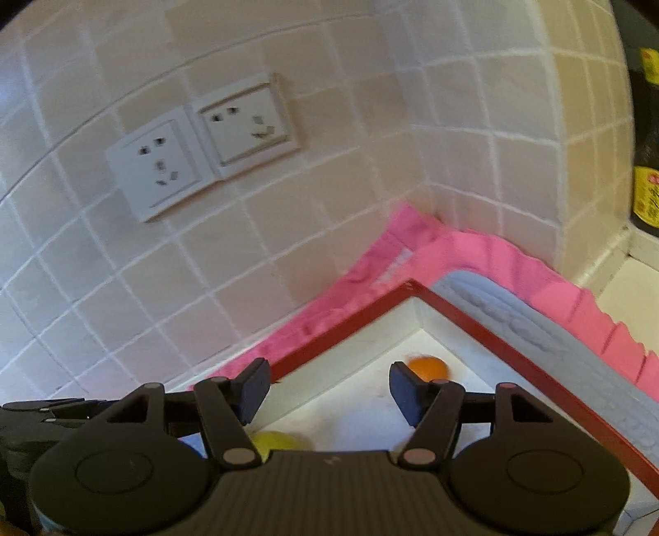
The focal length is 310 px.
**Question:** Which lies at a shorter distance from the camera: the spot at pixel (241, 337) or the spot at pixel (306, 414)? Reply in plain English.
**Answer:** Weighing the spot at pixel (241, 337) against the spot at pixel (306, 414) for camera distance, the nearer is the spot at pixel (306, 414).

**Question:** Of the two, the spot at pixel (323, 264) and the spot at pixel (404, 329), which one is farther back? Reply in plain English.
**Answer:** Comparing the spot at pixel (404, 329) and the spot at pixel (323, 264), the more distant object is the spot at pixel (323, 264).

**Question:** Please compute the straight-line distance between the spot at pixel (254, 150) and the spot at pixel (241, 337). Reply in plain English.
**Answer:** The spot at pixel (254, 150) and the spot at pixel (241, 337) sit about 0.213m from each other.

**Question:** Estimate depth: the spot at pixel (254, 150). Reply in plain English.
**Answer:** The spot at pixel (254, 150) is at a depth of 0.267m.

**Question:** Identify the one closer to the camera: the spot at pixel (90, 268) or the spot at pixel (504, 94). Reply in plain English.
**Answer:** Comparing how far the spot at pixel (90, 268) and the spot at pixel (504, 94) are from the camera, the nearer is the spot at pixel (504, 94).

